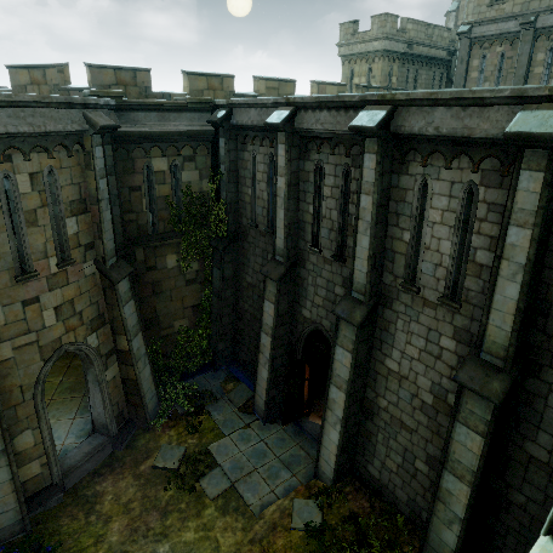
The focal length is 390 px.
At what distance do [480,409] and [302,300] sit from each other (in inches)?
231

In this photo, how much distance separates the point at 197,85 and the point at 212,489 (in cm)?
1511

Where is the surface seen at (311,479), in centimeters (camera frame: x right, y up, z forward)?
(99, -574, 1176)

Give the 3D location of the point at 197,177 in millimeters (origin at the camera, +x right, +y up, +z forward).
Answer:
(-2912, 3664, 13902)

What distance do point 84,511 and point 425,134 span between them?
41.7ft

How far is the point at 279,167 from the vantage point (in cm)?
1103

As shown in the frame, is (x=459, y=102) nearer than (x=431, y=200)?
Yes

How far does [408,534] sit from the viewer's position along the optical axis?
31.9 ft

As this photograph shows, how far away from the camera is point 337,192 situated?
1008 cm

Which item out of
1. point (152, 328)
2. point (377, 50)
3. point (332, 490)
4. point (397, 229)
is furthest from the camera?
point (377, 50)

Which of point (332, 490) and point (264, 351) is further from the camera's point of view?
point (264, 351)

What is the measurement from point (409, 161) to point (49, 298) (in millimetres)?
9477

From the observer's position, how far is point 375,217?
8725mm

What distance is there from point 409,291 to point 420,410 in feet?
9.22

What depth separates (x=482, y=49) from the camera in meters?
20.1

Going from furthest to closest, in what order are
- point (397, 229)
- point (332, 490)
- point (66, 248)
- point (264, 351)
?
1. point (264, 351)
2. point (332, 490)
3. point (66, 248)
4. point (397, 229)

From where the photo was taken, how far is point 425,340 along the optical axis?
354 inches

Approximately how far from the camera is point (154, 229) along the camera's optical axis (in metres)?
13.7

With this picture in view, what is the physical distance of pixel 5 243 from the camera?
8944 mm

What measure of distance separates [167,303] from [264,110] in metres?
7.79

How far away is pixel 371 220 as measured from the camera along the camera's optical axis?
877 centimetres

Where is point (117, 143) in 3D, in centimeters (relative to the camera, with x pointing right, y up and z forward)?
(-500, 419, 1176)

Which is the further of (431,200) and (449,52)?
(449,52)
